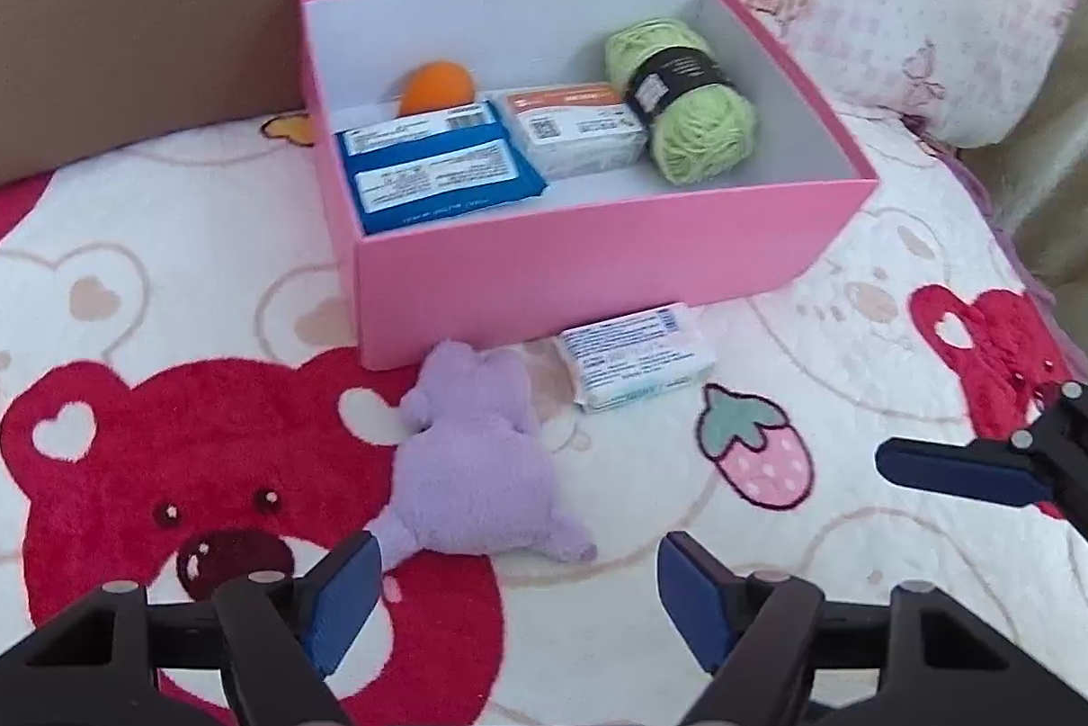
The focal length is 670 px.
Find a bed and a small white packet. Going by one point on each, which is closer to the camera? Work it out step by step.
Bed: pixel (57, 337), depth ≈ 30.8 cm
Small white packet: pixel (633, 366), depth ≈ 34.3 cm
Compare the depths: 30.8 < 34.3
Answer: bed
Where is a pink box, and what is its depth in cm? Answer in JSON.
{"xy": [597, 274], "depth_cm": 31.7}
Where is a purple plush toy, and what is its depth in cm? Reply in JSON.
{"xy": [480, 477], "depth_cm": 28.7}
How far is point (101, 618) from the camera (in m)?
0.080
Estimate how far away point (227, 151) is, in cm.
37.9
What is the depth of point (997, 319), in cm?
43.6
